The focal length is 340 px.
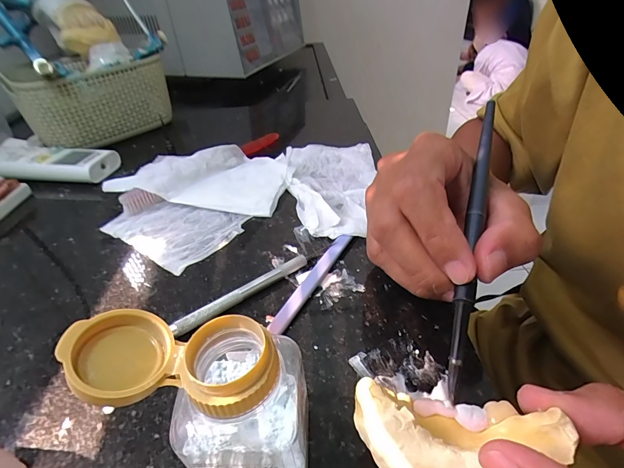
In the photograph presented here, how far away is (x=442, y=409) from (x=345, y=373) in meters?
0.054

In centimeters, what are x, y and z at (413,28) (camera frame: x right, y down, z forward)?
(38.7, -78.6, 130.4)

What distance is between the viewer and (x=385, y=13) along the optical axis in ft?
3.952

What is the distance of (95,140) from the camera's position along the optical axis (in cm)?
40.6

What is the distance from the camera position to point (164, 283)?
0.227 m

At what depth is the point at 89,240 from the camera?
26.9 centimetres

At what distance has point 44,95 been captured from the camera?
1.153 feet

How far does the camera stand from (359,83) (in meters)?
1.222

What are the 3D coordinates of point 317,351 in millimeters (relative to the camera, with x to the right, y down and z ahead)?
(3, 62, 179)

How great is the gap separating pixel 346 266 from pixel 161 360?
0.453ft

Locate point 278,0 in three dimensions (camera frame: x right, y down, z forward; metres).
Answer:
(-0.071, -0.498, 0.727)

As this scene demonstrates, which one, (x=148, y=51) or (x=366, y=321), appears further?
(x=148, y=51)

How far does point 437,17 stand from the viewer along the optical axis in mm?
1345

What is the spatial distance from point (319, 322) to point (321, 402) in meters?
0.046

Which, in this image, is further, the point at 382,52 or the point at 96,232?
the point at 382,52

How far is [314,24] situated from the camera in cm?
90.8

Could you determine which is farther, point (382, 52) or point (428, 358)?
point (382, 52)

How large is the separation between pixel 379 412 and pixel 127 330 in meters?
0.088

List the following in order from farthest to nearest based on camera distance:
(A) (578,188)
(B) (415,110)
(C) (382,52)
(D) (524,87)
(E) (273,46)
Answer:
(B) (415,110) → (C) (382,52) → (E) (273,46) → (D) (524,87) → (A) (578,188)

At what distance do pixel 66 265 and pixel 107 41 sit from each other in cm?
29.3

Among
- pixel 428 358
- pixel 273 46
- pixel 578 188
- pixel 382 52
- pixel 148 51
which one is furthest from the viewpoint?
pixel 382 52

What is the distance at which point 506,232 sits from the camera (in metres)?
0.148

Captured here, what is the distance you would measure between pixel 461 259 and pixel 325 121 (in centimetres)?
101.6
